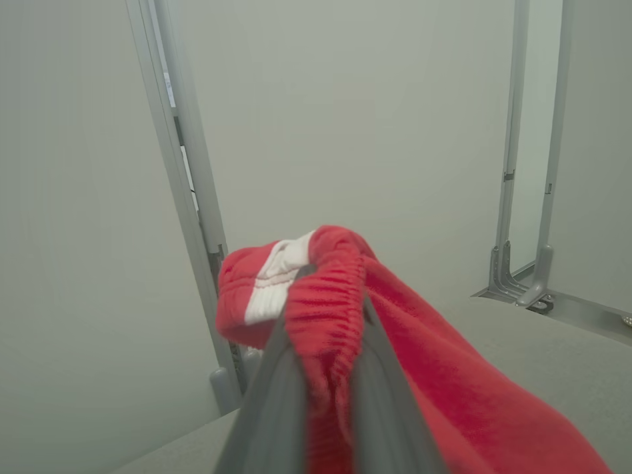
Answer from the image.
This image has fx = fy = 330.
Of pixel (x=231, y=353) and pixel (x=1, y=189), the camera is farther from pixel (x=231, y=353).
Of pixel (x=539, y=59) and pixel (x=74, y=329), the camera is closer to pixel (x=74, y=329).
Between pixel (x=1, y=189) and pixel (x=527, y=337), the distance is 81.4 cm.
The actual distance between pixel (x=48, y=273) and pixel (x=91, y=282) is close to 5.8 cm.
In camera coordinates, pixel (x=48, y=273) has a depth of 50.1 cm.
